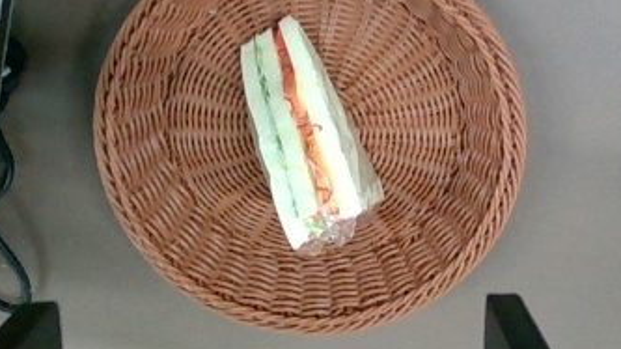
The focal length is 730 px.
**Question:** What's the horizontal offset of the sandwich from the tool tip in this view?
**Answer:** Left 2.7 cm

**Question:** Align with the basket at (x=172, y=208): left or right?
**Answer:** Left

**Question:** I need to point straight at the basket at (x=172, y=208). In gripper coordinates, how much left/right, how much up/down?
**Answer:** Left 13.3 cm, down 11.2 cm

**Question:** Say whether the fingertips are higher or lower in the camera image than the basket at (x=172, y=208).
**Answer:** Lower

